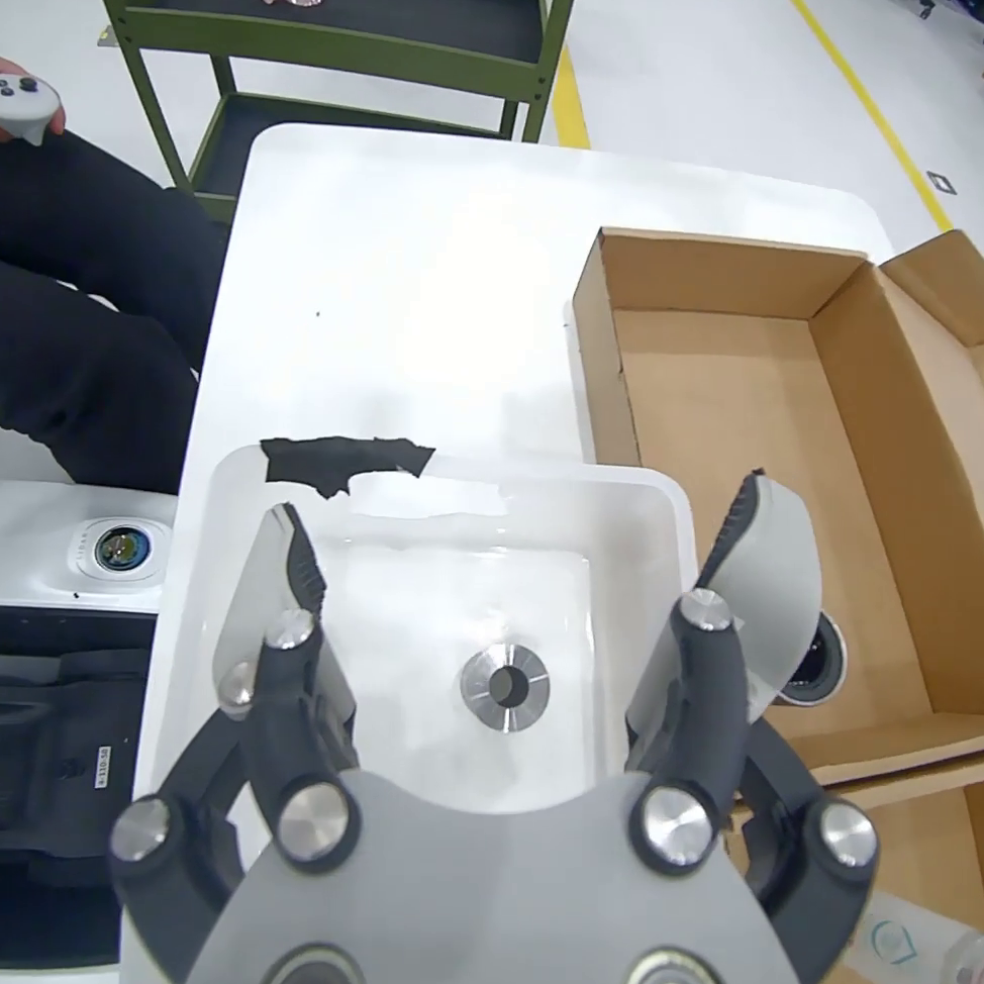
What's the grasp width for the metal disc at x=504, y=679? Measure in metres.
0.039 metres

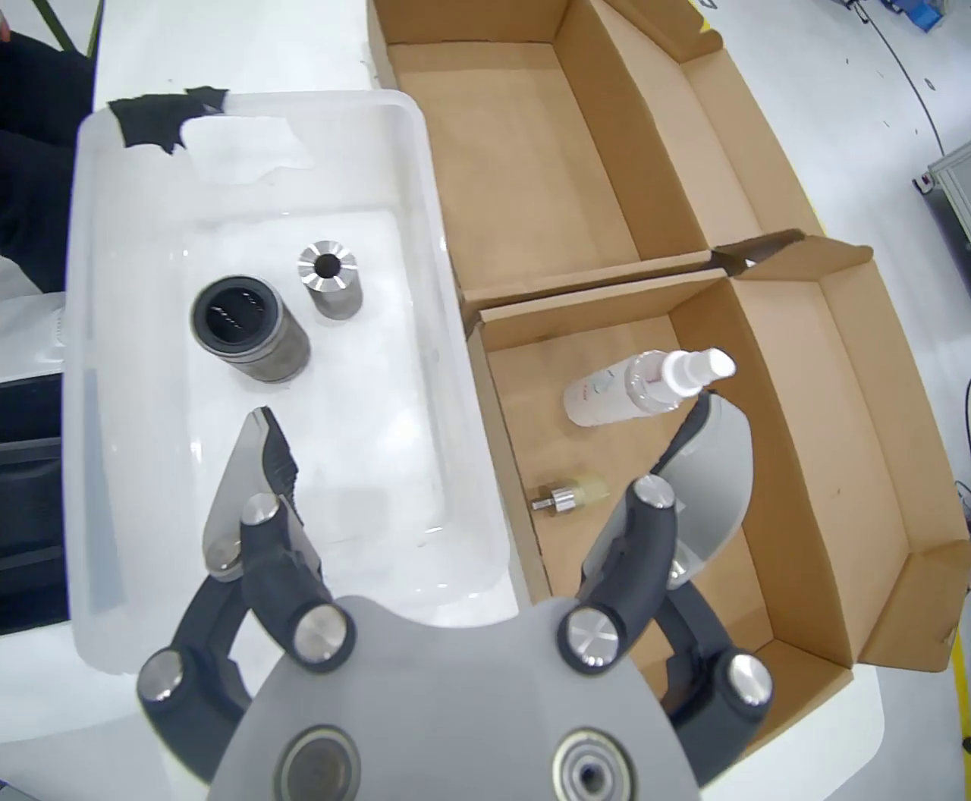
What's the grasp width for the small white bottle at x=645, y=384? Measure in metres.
0.037 metres

